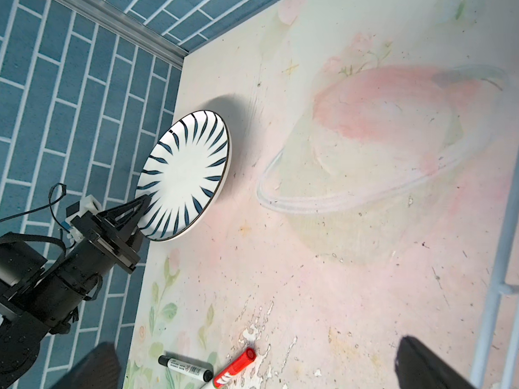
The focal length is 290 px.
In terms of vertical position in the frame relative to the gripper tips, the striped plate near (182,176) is further up.
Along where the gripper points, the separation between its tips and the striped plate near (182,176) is 14.2 in.
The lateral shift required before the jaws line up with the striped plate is 4.3 in to the left.
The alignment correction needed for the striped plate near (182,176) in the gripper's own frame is 4.3 in to the left and 4.0 in down.
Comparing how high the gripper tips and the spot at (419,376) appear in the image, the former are higher.
